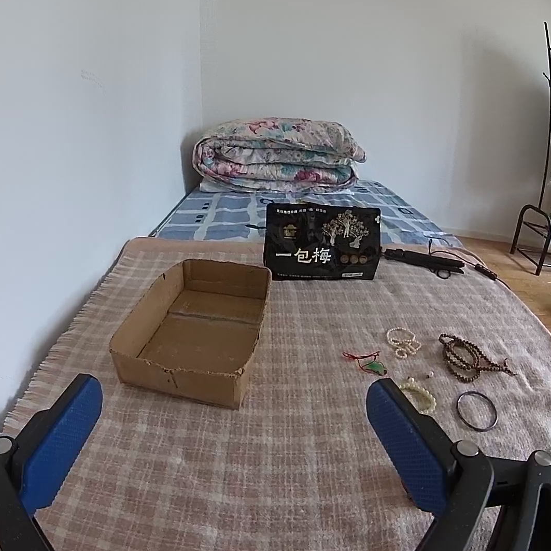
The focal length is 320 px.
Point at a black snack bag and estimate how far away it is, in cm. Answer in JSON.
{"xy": [309, 240], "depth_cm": 60.5}
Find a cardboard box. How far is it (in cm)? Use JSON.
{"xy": [188, 340], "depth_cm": 46.8}
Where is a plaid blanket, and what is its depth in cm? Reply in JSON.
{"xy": [280, 499], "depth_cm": 25.9}
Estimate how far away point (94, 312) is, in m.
0.53
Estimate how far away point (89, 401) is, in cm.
9.8
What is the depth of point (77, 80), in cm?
45.7
